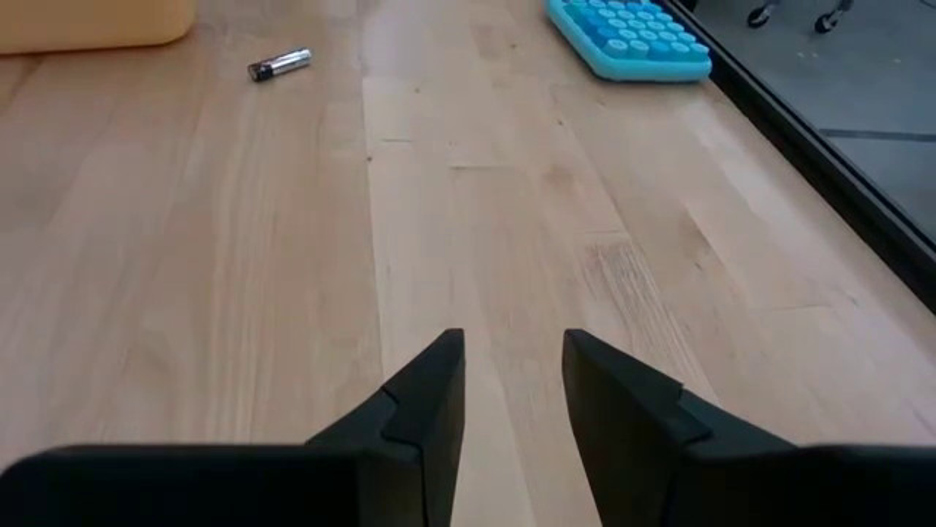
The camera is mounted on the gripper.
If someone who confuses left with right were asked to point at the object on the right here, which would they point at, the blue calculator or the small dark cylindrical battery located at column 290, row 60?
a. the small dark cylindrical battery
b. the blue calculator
a.
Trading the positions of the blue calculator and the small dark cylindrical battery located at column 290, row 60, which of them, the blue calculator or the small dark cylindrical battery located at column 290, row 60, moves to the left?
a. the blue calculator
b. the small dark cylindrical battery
a.
